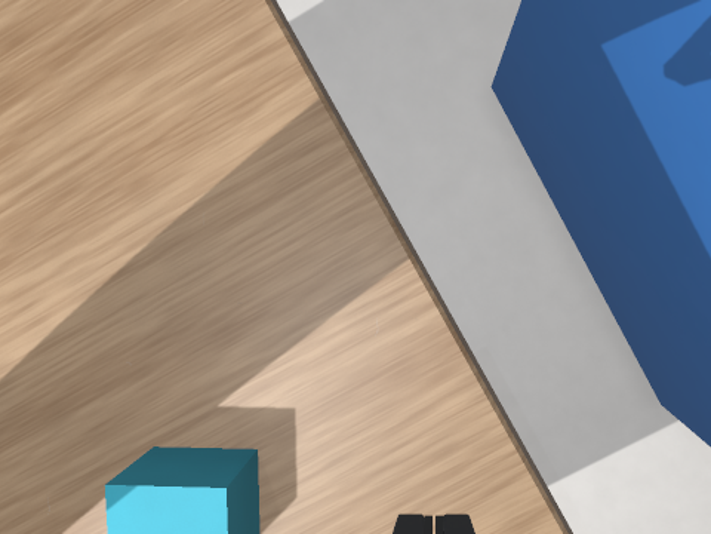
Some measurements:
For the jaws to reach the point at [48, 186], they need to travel 170 millimetres left, 89 millimetres up and 108 millimetres forward.
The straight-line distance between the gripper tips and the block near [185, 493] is 123 millimetres.
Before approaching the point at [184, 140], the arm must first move 108 millimetres left and 108 millimetres up.
